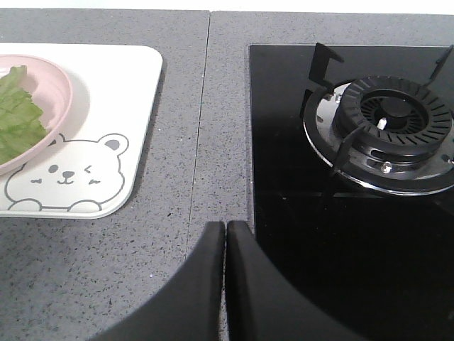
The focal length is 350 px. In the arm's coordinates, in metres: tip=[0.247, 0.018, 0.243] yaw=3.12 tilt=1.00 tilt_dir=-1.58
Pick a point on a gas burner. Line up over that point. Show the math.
Gas burner: at (386, 121)
Where the gripper would land: (223, 338)
Offset right in the picture ≈ 0.164 m
Offset up in the picture ≈ 0.199 m
Picture right, in the arm's axes = (cos(yaw), sin(yaw)) = (cos(3.12), sin(3.12)) = (-1.000, 0.022)
Picture up, in the arm's axes = (-sin(yaw), cos(yaw)) = (-0.022, -1.000)
Move = offset right × picture right + offset up × picture up = 0.164 × (-1.000, 0.022) + 0.199 × (-0.022, -1.000) = (-0.168, -0.195) m
Goal = tip + move = (0.247, 0.018) + (-0.168, -0.195) = (0.079, -0.177) m
Distance to move = √((-0.168)² + (-0.195)²) = 0.257 m
Lined up to begin with (within 0.02 m)? 0.257 ≥ 0.02, so no
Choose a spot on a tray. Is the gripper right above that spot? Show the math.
Tray: at (135, 114)
Where the gripper would land: (223, 338)
Offset right in the picture ≈ -0.106 m
Offset up in the picture ≈ 0.241 m
Picture right, in the arm's axes = (cos(yaw), sin(yaw)) = (cos(3.12), sin(3.12)) = (-1.000, 0.022)
Picture up, in the arm's axes = (-sin(yaw), cos(yaw)) = (-0.022, -1.000)
Move = offset right × picture right + offset up × picture up = -0.106 × (-1.000, 0.022) + 0.241 × (-0.022, -1.000) = (0.101, -0.243) m
Goal = tip + move = (0.247, 0.018) + (0.101, -0.243) = (0.348, -0.225) m
Distance to move = √(0.101² + (-0.243)²) = 0.263 m
Lined up (within 0.02 m)? 0.263 ≥ 0.02, so no
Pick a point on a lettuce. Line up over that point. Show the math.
Lettuce: at (18, 114)
Where the gripper would land: (223, 338)
Offset right in the picture ≈ -0.223 m
Offset up in the picture ≈ 0.216 m
Picture right, in the arm's axes = (cos(yaw), sin(yaw)) = (cos(3.12), sin(3.12)) = (-1.000, 0.022)
Picture up, in the arm's axes = (-sin(yaw), cos(yaw)) = (-0.022, -1.000)
Move = offset right × picture right + offset up × picture up = -0.223 × (-1.000, 0.022) + 0.216 × (-0.022, -1.000) = (0.218, -0.221) m
Goal = tip + move = (0.247, 0.018) + (0.218, -0.221) = (0.465, -0.203) m
Distance to move = √(0.218² + (-0.221)²) = 0.310 m
Lined up to begin with (within 0.02 m)? 0.310 ≥ 0.02, so no
